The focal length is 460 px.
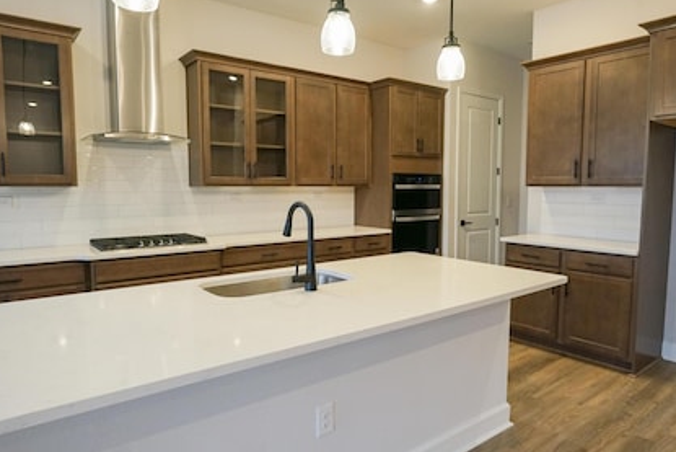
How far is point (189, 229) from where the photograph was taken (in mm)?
3882

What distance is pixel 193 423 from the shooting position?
55.9 inches

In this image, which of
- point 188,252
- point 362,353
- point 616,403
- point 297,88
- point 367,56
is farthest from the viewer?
point 367,56

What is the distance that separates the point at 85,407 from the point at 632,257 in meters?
3.27

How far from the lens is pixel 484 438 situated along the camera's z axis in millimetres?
2370

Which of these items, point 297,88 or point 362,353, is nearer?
point 362,353

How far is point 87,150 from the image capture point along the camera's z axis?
11.2 feet

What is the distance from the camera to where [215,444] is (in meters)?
1.47

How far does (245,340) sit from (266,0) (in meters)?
3.38

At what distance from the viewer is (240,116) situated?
3815mm

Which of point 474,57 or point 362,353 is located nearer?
point 362,353

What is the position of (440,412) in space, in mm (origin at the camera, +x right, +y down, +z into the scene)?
(493, 884, 2175)

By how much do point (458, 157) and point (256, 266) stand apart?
2.55 metres

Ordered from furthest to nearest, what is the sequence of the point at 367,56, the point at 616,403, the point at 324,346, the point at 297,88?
the point at 367,56
the point at 297,88
the point at 616,403
the point at 324,346

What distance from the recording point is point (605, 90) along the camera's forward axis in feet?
11.0

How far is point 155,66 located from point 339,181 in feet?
6.03

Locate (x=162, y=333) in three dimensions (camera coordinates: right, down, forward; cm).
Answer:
(-55, 33, 145)

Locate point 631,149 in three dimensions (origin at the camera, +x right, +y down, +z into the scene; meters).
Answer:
(2.10, -0.55, 3.22)

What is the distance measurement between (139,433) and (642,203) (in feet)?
10.5

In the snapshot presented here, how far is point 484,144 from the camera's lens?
17.1ft

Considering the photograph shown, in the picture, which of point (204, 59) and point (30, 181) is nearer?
point (30, 181)

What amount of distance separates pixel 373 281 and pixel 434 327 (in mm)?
347

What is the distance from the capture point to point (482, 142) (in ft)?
17.0
